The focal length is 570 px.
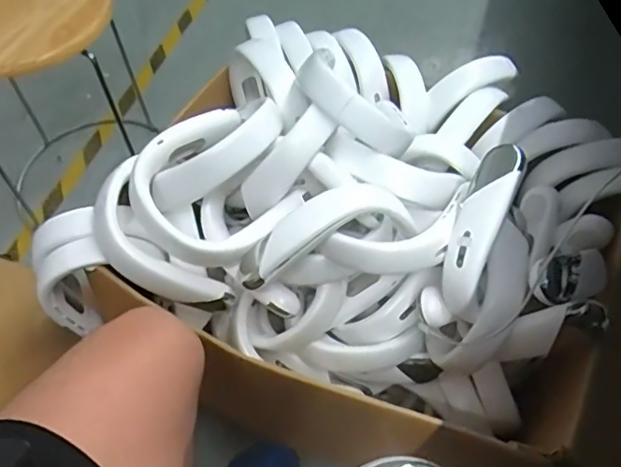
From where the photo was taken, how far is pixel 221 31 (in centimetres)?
165.7

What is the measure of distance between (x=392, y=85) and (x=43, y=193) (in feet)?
2.77

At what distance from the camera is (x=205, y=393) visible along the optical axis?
669 millimetres

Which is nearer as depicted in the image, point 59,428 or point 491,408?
point 59,428

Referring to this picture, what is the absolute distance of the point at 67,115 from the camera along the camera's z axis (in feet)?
4.96

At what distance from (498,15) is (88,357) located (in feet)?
5.22

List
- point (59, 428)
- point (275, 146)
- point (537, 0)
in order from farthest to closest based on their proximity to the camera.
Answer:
point (537, 0), point (275, 146), point (59, 428)

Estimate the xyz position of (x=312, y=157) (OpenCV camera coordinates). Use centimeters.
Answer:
(0.3, -9.4, 71.2)

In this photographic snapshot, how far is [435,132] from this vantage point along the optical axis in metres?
0.83

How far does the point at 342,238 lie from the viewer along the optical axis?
0.66 meters

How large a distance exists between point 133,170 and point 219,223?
5.47 inches

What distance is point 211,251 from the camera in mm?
688

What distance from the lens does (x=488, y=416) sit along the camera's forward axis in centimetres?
78.0

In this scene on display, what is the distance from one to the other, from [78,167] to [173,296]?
65.8 centimetres

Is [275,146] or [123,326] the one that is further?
[275,146]

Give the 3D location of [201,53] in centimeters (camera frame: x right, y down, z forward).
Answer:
(-31.1, -51.2, 163.5)

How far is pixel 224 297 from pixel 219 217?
4.69 inches

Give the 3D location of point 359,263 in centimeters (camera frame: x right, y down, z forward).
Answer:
(5.8, 3.5, 67.1)

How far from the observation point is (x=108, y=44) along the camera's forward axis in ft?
4.75

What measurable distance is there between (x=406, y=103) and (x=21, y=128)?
3.419ft

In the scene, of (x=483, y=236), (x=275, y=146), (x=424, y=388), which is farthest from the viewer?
(x=424, y=388)

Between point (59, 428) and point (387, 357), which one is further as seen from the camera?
point (387, 357)

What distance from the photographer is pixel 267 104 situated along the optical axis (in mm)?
743
